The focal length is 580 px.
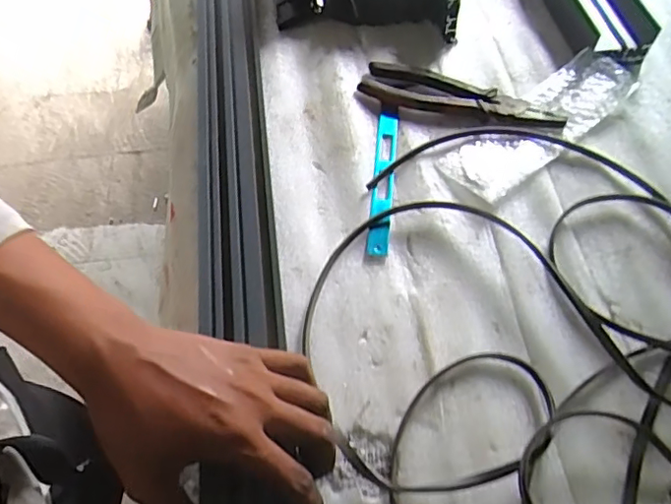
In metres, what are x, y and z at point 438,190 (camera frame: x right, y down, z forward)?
(0.098, -0.059, 0.551)

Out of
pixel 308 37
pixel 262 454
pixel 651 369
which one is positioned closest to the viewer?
pixel 262 454

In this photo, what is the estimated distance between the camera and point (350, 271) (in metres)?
0.499

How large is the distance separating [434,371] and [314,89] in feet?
1.080

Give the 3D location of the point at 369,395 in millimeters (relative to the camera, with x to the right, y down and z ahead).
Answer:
(26, 109, 440)

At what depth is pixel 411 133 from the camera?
1.924 feet

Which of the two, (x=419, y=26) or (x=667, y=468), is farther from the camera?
(x=419, y=26)

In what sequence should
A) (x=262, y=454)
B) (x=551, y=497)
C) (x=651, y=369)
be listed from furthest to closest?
(x=651, y=369) > (x=551, y=497) > (x=262, y=454)

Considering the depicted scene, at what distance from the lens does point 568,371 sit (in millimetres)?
453

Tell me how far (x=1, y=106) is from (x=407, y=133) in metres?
2.203

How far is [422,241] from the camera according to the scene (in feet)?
1.687

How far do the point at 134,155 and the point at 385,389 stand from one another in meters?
1.816

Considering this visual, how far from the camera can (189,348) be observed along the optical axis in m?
0.383

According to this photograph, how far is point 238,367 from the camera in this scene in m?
0.380

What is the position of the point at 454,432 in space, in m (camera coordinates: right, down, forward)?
(0.087, 0.133, 0.423)

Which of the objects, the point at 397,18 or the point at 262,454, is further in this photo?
the point at 397,18

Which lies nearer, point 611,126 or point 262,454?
point 262,454

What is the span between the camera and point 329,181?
55.2cm

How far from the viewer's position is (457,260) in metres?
0.507

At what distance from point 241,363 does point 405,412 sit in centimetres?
13.3

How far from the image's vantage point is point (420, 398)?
1.428 feet

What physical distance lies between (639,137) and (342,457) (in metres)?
0.441

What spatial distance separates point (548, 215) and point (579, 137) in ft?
0.371
